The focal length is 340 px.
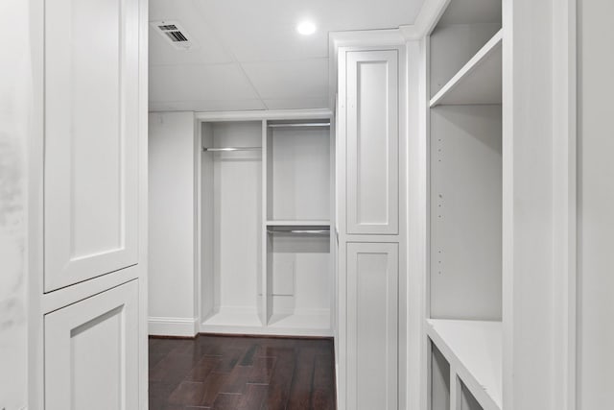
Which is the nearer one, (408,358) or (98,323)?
(98,323)

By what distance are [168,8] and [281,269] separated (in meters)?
2.86

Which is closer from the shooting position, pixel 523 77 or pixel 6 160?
pixel 6 160

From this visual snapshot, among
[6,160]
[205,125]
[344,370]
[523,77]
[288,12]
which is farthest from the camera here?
[205,125]

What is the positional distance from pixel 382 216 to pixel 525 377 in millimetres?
1136

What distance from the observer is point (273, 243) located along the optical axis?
3893mm

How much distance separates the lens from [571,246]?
0.80m

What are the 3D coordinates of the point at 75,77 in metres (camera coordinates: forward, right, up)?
(0.82, -0.57, 0.31)

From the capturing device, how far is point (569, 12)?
80 centimetres

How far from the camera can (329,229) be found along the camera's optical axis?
3701 millimetres

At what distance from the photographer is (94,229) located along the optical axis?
901 millimetres

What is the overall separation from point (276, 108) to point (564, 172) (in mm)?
2950

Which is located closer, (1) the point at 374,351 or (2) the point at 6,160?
(2) the point at 6,160

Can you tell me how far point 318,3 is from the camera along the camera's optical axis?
5.14 feet

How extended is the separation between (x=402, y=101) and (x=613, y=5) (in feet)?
3.91

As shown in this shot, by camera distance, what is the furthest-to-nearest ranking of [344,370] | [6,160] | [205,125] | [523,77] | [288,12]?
1. [205,125]
2. [344,370]
3. [288,12]
4. [523,77]
5. [6,160]

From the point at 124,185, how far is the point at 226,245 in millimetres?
3039

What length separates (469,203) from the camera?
1.67 m

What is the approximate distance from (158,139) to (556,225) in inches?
141

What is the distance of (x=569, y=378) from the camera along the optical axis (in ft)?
2.60

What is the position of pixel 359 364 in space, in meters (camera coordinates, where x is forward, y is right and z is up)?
(1.92, 0.30, -0.91)

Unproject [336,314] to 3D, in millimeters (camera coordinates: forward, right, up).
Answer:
(3268, 283, -1057)

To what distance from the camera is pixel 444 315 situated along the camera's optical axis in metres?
1.67
